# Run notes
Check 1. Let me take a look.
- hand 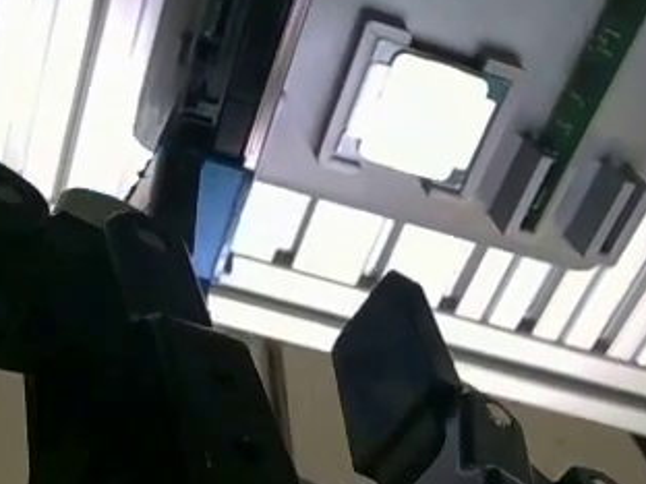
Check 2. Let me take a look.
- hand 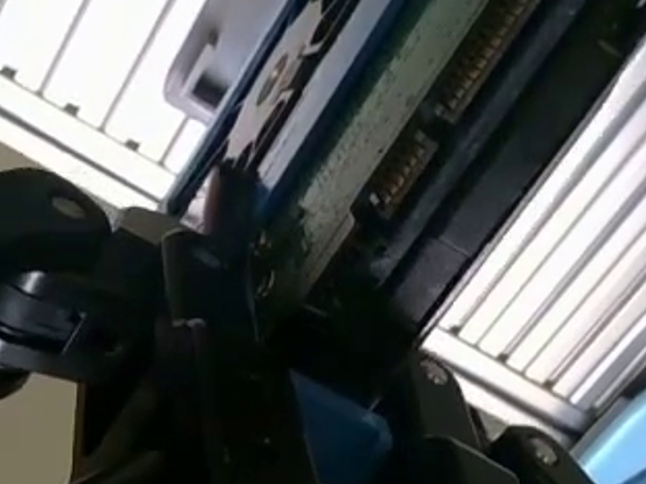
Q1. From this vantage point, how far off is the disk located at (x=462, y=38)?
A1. 11.5 cm

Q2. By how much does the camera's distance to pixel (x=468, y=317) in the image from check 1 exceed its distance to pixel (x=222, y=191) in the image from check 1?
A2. 21.4 cm

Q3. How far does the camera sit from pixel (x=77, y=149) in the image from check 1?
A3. 32.9 cm

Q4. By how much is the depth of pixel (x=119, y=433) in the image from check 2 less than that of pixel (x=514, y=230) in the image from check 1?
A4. 23.0 cm

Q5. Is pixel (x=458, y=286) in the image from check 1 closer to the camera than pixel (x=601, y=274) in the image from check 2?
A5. yep

